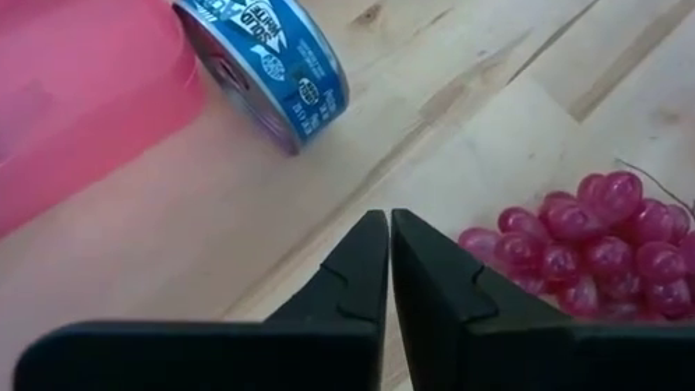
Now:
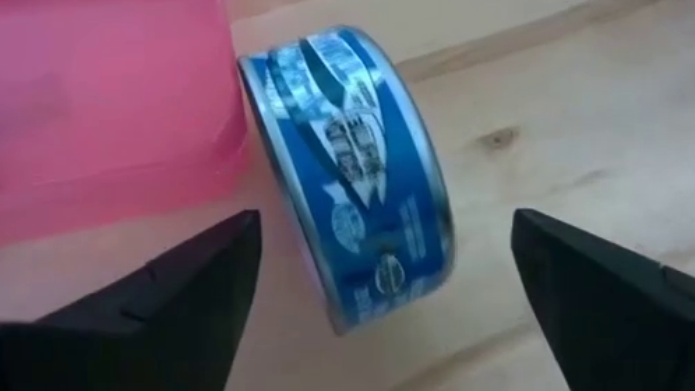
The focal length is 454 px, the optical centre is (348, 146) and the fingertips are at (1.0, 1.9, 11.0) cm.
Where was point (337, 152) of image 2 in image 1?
[251, 28]
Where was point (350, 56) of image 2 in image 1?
out of view
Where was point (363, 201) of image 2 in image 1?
[276, 49]
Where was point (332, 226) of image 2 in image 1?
[264, 69]
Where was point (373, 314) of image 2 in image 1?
[311, 126]
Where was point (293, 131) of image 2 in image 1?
[222, 25]
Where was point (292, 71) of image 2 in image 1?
out of view
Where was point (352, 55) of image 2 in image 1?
out of view
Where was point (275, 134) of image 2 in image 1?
[213, 30]
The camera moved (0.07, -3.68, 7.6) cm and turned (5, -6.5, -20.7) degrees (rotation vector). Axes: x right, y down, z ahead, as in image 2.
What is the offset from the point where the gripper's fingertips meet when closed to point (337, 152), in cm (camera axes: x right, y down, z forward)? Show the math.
Same point in image 1: (251, 28)
Lens distortion: small
Without the rotation = (251, 28) rotated by (-5, 6.5, 20.7) degrees = (343, 53)
Disparity in y = 53 - 152 = -99 px
Pixels from centre = 53 - 146 = -93 px
Depth = (focal length · move down - pixels from centre · move ahead) / disparity = (454 · (-3.68) - (-93) · 7.6) / (-99) = (-1670.72 - (-706.8)) / (-99) = -963.92 / (-99) = 9.7 cm
Right of the camera = (x - centre x) · depth / focal length = (337 - 348) · 9.7 / 454 = -0.2 cm
Down from the camera = (y - centre y) · depth / focal length = (152 - 146) · 9.7 / 454 = 0.1 cm
Offset = (right, down, depth) - fingertips = (-0.2, 0.1, 9.7) - (1.0, 1.9, 11.0) = (-1.2, -1.8, -1.3) cm
Would closing now pinch that exact spot? no
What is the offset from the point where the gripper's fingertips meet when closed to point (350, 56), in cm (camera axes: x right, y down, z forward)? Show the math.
Same point in image 1: out of view, so can't triangulate
Depth ≈ 10.9 cm
Right of the camera = (x - centre x) · depth / focal length = (350 - 348) · 10.9 / 454 = 0.0 cm
Down from the camera = (y - centre y) · depth / focal length = (56 - 146) · 10.9 / 454 = -2.2 cm
Offset = (right, down, depth) - fingertips = (0.0, -2.2, 10.9) - (1.0, 1.9, 11.0) = (-1.0, -4.1, -0.1) cm
Would closing now pinch that exact spot? no
